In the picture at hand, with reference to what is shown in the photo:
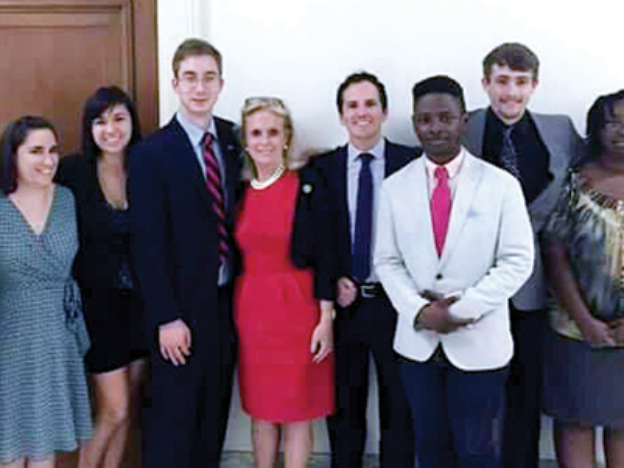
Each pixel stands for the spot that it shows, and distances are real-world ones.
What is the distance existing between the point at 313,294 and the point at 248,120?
600 mm

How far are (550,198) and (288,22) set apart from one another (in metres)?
1.18

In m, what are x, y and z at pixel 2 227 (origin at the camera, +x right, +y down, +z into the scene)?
(-0.94, -0.02, 2.45)

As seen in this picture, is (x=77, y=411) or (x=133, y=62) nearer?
(x=77, y=411)

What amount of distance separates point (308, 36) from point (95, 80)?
860mm

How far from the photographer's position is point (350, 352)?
2.87 m

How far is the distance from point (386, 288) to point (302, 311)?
12.5 inches

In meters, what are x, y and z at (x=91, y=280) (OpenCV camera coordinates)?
(-0.73, 0.15, 2.69)

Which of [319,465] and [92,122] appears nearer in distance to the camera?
[92,122]

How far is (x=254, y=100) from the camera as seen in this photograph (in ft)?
8.80

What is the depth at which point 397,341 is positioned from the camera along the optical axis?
2.54 meters

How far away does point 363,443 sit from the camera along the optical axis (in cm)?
298

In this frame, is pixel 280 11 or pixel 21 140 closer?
pixel 21 140

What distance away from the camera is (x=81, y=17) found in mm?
3203

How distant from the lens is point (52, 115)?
3.24m

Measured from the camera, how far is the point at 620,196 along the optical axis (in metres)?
2.74

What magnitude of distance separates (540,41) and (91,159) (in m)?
1.73

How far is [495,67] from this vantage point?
280 cm

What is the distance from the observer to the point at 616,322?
2.75 meters

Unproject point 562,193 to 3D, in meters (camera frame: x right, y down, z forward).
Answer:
(0.84, -0.14, 2.81)

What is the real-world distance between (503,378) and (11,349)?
58.7 inches
